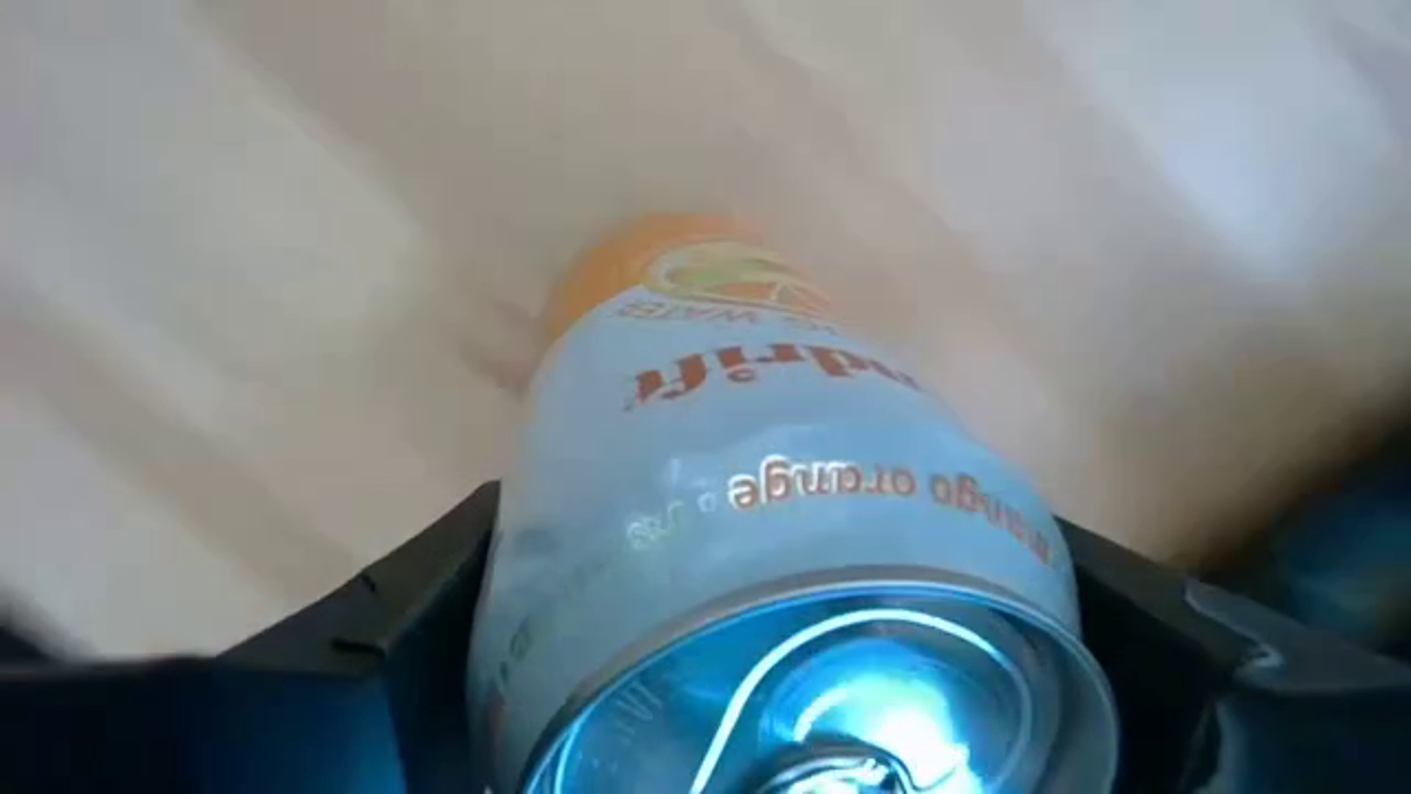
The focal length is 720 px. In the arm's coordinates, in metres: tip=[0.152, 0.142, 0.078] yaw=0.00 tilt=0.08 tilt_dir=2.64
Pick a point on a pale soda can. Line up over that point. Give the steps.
Pale soda can: at (772, 508)
Going straight down, the gripper lands at: (774, 520)
Gap right in the image: about -0.001 m
Gap up in the image: about 0.023 m
Image right, in the arm's axes = (cos(yaw), sin(yaw)) = (cos(0.00), sin(0.00)) = (1.000, 0.000)
Image up, in the arm's axes = (-sin(yaw), cos(yaw)) = (0.000, 1.000)
Move = gap right * image right + gap up * image up = -0.001 * (1.000, 0.000) + 0.023 * (0.000, 1.000) = (-0.001, 0.023) m
Target = tip + move = (0.152, 0.142) + (-0.001, 0.023) = (0.151, 0.165) m
Length of the move = sqrt((-0.001)^2 + 0.023^2) = 0.023 m
Lined up already (within 0.02 m)? 0.023 >= 0.02, so no
